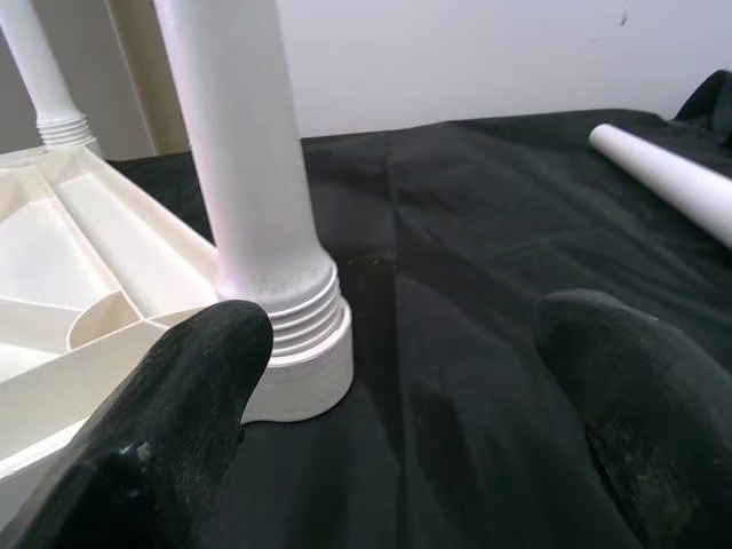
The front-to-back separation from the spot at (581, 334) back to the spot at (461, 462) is 2.4 inches.
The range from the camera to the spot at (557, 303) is 3.7 inches.
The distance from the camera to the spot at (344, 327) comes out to 6.7 inches.
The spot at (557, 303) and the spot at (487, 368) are 3.6 inches apart.
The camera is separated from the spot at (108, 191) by 14.4 inches.
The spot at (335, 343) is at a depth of 6.4 inches.
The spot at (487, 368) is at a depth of 7.0 inches.
